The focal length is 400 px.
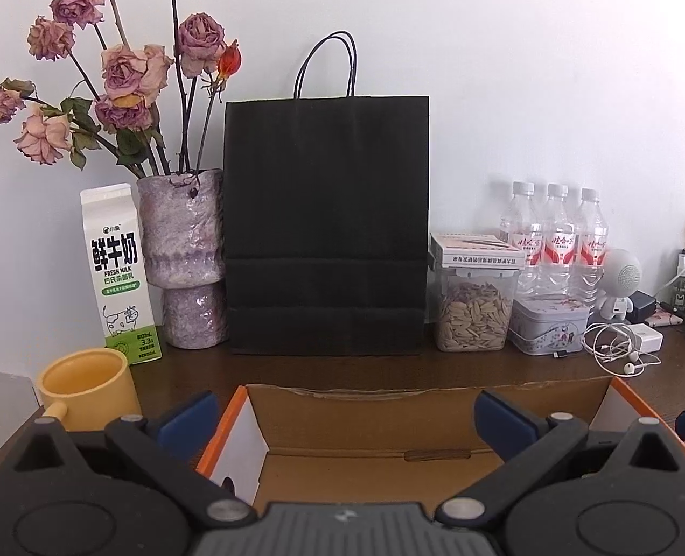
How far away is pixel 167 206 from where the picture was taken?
0.459m

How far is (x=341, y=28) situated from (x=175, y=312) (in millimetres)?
472

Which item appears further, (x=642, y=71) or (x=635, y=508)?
(x=642, y=71)

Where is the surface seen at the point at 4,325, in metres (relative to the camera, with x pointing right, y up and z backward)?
(-0.745, -0.094, -0.646)

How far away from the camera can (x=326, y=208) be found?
18.78 inches

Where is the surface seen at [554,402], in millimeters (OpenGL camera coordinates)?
(182, -106, -300)

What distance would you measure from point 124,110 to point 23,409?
798 millimetres

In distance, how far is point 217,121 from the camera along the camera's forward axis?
53.1 cm

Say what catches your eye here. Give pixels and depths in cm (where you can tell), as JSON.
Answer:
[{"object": "tin", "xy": [549, 324], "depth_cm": 48.2}, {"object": "yellow mug", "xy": [88, 390]}, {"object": "milk carton", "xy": [117, 273], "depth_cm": 44.1}, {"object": "open cardboard box", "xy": [431, 397], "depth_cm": 30.1}, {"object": "black paper bag", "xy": [326, 225], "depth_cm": 48.2}, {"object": "seed container", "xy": [473, 305], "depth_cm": 49.3}]

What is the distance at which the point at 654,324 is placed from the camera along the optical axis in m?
0.551

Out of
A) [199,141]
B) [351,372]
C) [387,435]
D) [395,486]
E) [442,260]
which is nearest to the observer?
[395,486]

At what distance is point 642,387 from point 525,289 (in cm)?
23.0

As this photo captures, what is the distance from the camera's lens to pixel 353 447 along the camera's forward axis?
31.8 centimetres

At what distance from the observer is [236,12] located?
19.79 inches

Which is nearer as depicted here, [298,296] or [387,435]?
[387,435]

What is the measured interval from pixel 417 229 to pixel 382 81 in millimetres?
239

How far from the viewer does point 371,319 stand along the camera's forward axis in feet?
1.654

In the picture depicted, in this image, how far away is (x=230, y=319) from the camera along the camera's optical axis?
512mm
